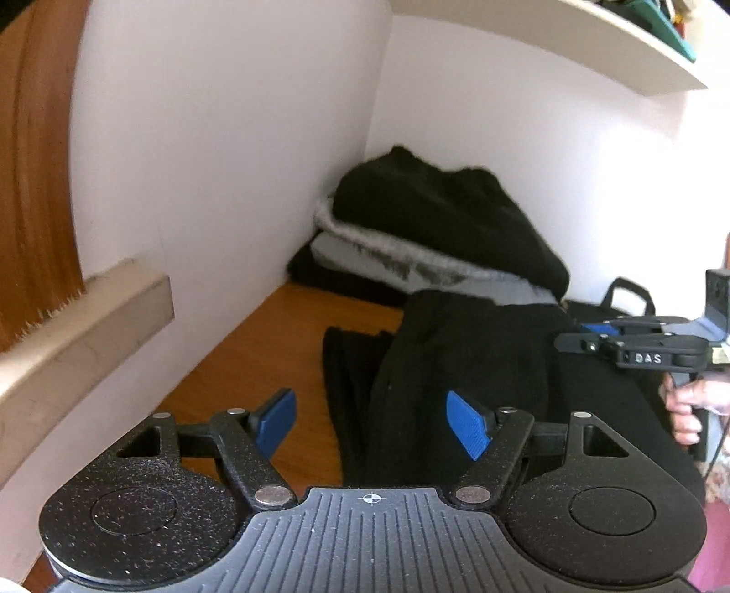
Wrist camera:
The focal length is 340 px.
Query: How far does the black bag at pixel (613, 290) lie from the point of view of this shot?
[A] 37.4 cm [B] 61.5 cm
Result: B
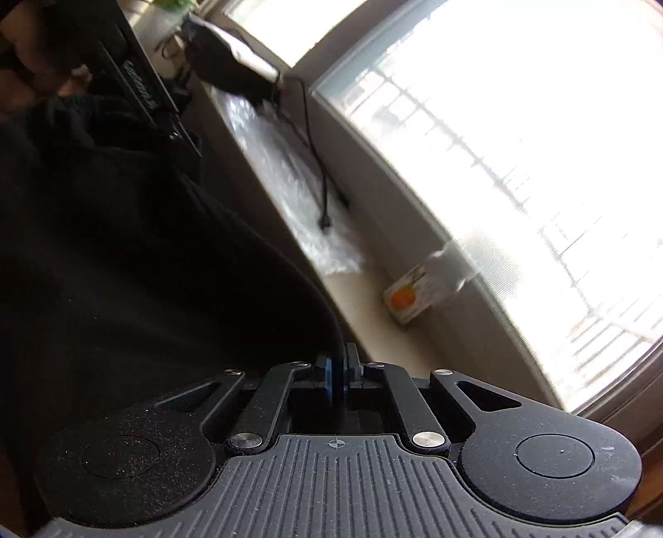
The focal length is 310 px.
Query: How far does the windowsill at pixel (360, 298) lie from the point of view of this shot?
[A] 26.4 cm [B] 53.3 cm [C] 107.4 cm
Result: A
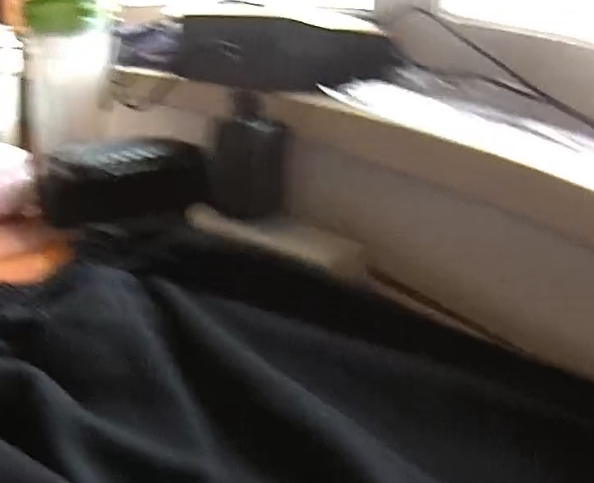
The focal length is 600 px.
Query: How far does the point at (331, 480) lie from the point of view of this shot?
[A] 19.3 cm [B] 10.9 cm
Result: A
